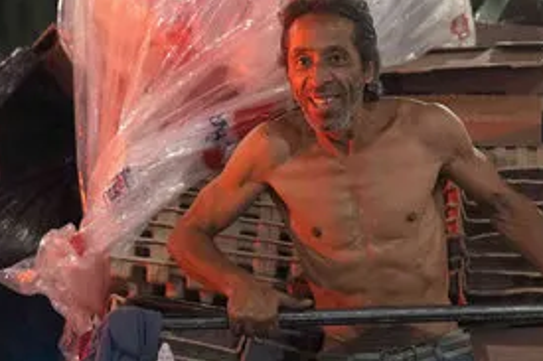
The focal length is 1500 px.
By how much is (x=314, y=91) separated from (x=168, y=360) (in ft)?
2.15

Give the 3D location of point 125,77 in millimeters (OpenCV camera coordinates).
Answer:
(-362, -255, 3744)

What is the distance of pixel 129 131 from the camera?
11.8ft

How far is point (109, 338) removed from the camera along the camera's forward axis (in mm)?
2948

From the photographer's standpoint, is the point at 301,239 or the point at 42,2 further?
the point at 42,2

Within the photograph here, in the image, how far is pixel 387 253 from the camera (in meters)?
3.36

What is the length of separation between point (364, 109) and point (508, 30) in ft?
3.45

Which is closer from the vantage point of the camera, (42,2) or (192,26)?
(192,26)

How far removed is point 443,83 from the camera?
379 cm

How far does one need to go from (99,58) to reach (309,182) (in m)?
0.76

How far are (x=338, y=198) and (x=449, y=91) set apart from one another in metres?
0.56

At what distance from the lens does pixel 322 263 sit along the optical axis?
3412 mm

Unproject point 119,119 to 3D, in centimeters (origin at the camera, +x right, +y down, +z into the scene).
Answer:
(-37, -15, 371)

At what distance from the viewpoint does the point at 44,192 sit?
13.8 feet

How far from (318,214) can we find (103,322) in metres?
0.61

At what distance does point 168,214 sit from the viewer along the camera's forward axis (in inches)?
140

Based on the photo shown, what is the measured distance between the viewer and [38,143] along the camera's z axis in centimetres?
445

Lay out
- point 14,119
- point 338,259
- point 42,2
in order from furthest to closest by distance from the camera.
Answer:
point 42,2 → point 14,119 → point 338,259

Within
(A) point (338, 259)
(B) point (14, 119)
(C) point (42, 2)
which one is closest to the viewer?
(A) point (338, 259)

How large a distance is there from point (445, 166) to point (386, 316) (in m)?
0.47

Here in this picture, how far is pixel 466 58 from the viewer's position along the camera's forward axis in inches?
150

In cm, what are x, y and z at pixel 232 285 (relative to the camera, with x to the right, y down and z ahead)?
(-8, 22, 313)
